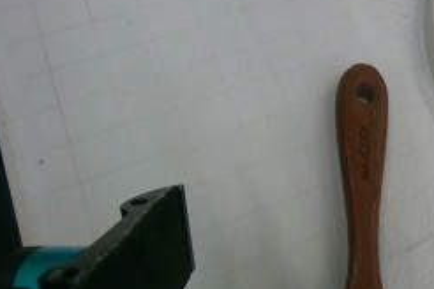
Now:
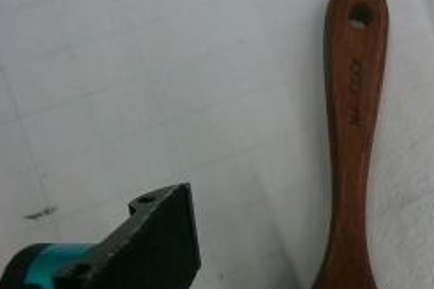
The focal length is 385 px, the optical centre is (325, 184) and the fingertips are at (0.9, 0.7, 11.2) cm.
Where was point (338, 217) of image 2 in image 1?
[355, 258]
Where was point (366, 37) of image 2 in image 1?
[370, 110]
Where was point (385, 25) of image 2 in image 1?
[385, 100]
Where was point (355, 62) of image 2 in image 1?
[363, 129]
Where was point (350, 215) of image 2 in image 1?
[366, 256]
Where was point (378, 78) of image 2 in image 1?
[382, 142]
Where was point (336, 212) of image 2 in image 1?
[353, 254]
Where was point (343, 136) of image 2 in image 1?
[356, 189]
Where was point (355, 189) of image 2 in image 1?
[369, 233]
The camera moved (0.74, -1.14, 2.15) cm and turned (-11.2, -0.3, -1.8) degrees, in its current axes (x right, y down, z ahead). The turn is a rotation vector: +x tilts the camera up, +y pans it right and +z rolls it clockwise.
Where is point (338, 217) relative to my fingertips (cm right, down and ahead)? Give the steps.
In image 1: (355, 258)
Lens distortion: small
With the camera's turn undone = (355, 258) rotated by (11.2, 0.3, 1.8) degrees = (355, 183)
Disparity in y = 183 - 217 = -34 px
Pixels from centre = 183 - 184 = -1 px
Depth = (focal length · move down - pixels from centre · move ahead) / disparity = (385 · (-1.14) - (-1) · 2.15) / (-34) = (-438.9 - (-2.15)) / (-34) = -436.75 / (-34) = 12.8 cm
Right of the camera = (x - centre x) · depth / focal length = (338 - 325) · 12.8 / 385 = 0.4 cm
Down from the camera = (y - centre y) · depth / focal length = (217 - 184) · 12.8 / 385 = 1.1 cm
Offset = (right, down, depth) - fingertips = (0.4, 1.1, 12.8) - (0.9, 0.7, 11.2) = (-0.5, 0.4, 1.6) cm
Would the fingertips close on that exact spot? maybe
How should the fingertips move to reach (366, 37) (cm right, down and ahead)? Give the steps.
In image 1: (370, 110)
Lens distortion: small
With the camera's turn undone = (370, 110) rotated by (11.2, 0.3, 1.8) degrees = (378, 29)
Disparity in x = 378 - 366 = 12 px
Pixels from centre = 378 - 325 = 53 px
Depth = (focal length · move right - pixels from centre · move ahead) / disparity = (385 · 0.74 - 53 · 2.15) / 12 = (284.9 - 113.95) / 12 = 170.95 / 12 = 14.2 cm
Right of the camera = (x - centre x) · depth / focal length = (366 - 325) · 14.2 / 385 = 1.5 cm
Down from the camera = (y - centre y) · depth / focal length = (37 - 184) · 14.2 / 385 = -5.4 cm
Offset = (right, down, depth) - fingertips = (1.5, -5.4, 14.2) - (0.9, 0.7, 11.2) = (0.6, -6.1, 3.0) cm
Would the fingertips close on that exact spot? no
